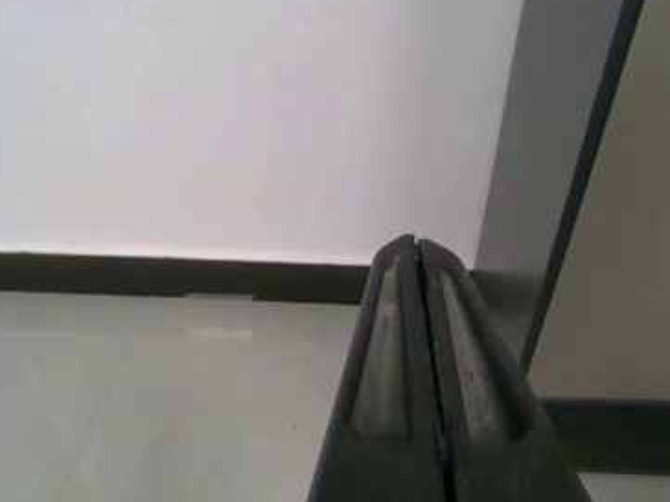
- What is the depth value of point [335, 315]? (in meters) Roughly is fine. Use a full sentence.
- The depth of point [335, 315] is 0.74 m.
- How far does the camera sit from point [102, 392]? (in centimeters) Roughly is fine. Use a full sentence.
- Looking through the camera, point [102, 392] is about 66 cm away.
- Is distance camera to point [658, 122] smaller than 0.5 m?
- yes
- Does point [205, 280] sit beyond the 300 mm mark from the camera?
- yes
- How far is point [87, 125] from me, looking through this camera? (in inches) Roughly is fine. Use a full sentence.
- The z-distance from the camera to point [87, 125] is 25 in.
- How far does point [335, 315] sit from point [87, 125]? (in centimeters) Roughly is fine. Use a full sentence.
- Point [87, 125] and point [335, 315] are 34 cm apart.
